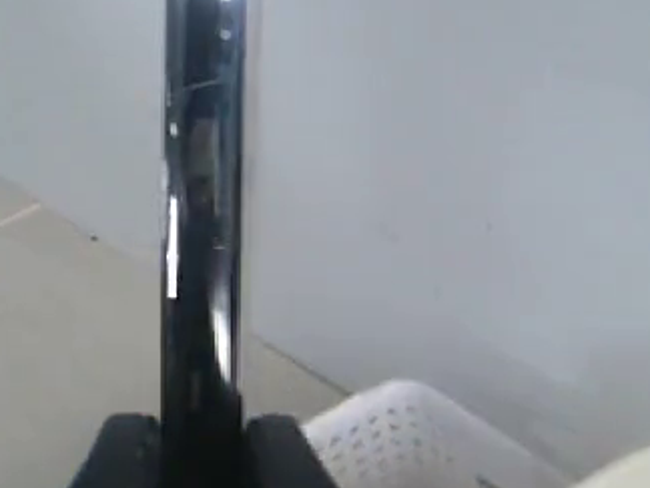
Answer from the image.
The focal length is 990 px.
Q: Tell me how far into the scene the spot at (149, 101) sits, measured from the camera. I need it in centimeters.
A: 65.1 centimeters
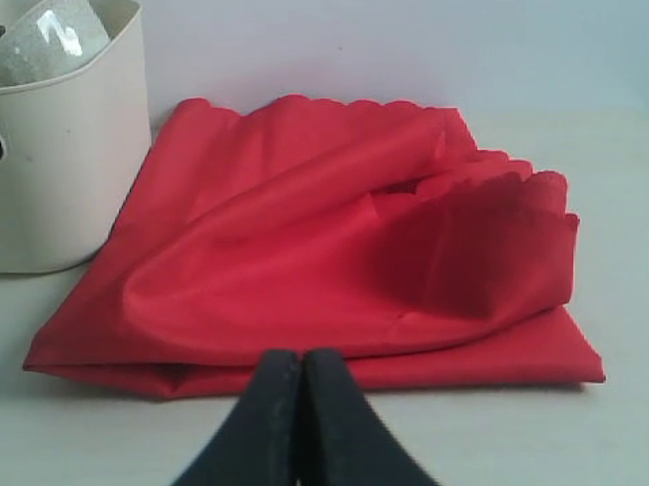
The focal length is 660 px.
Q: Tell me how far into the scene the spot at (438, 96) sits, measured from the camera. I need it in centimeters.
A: 70.5 centimeters
